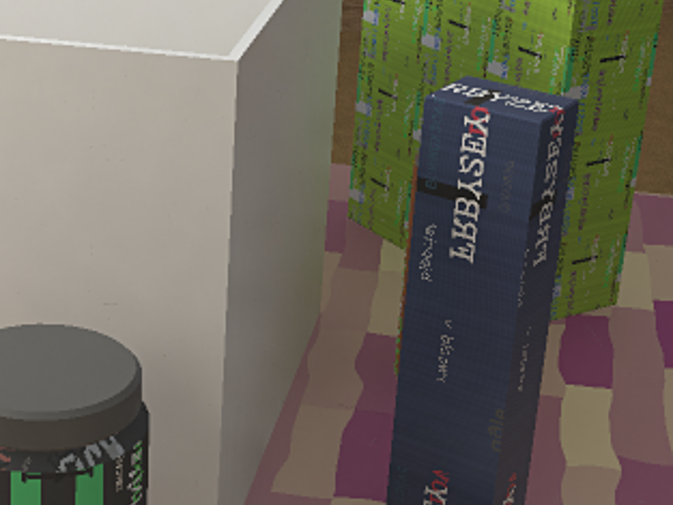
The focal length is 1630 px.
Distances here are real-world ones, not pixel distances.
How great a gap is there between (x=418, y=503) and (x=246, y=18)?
0.909 ft

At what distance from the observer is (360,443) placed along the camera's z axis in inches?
30.53

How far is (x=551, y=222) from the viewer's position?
25.63 inches

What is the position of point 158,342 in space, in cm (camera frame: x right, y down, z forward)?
(-6.8, 3.5, 62.7)

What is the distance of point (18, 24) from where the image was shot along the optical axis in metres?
0.859

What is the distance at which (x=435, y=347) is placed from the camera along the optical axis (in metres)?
0.670

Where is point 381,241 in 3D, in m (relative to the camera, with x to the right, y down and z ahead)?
(0.027, -0.006, 0.999)

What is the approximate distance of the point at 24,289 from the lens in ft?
2.059

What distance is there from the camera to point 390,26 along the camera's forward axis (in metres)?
0.958

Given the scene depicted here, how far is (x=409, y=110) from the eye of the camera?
3.143 feet

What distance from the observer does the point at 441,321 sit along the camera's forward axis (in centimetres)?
66.5

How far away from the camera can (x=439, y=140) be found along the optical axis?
63.9 centimetres

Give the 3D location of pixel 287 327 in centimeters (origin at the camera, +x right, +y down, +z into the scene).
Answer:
(-2.4, 3.6, 78.3)
